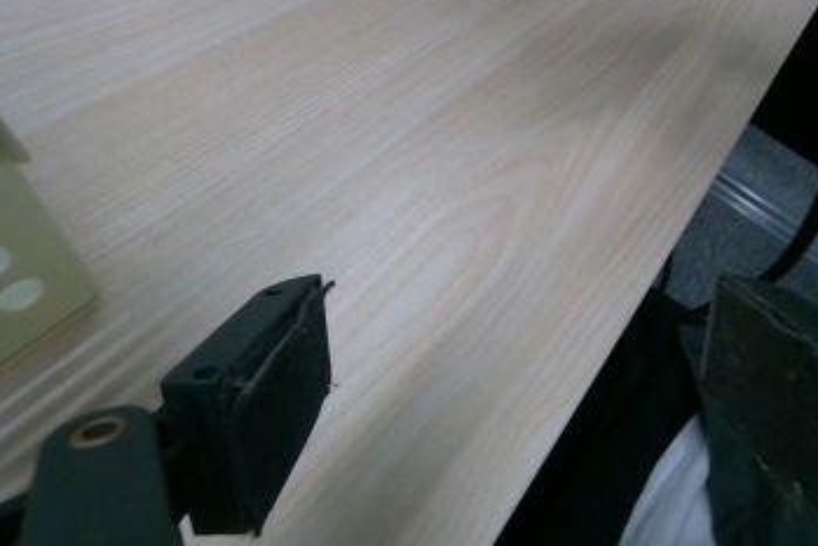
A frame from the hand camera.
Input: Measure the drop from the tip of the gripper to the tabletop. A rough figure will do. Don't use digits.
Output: five centimetres
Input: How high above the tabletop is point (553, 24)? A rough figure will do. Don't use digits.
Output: zero centimetres
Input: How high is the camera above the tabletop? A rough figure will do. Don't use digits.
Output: fifteen centimetres
